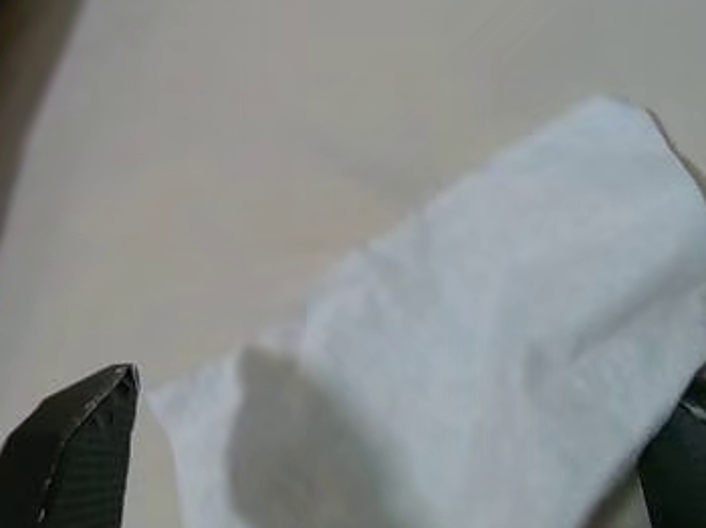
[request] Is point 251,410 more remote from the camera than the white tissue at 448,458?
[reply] Yes.
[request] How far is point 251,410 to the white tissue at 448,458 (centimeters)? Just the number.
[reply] 3.7
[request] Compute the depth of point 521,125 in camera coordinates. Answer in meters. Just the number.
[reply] 0.131
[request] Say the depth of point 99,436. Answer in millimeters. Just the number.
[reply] 94
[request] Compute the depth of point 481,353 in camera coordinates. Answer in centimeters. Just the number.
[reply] 11.2
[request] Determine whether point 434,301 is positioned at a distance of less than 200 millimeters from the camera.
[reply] Yes.
